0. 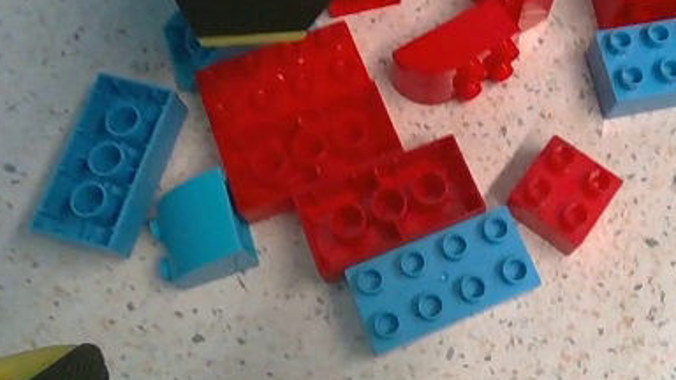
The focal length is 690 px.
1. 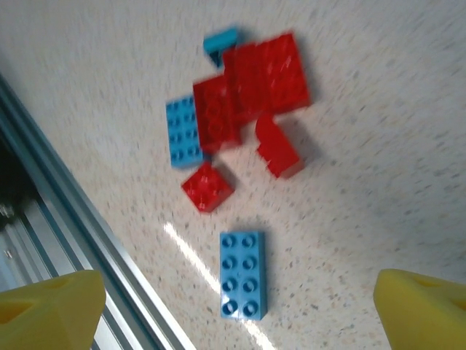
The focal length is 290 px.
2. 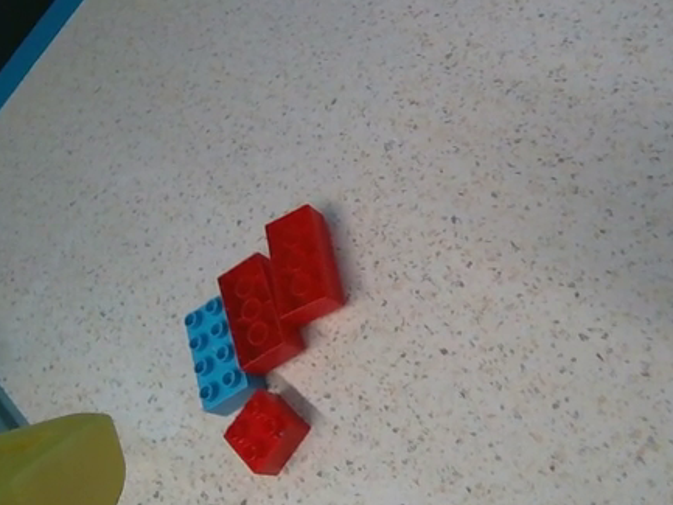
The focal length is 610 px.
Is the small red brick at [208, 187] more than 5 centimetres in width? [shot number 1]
No
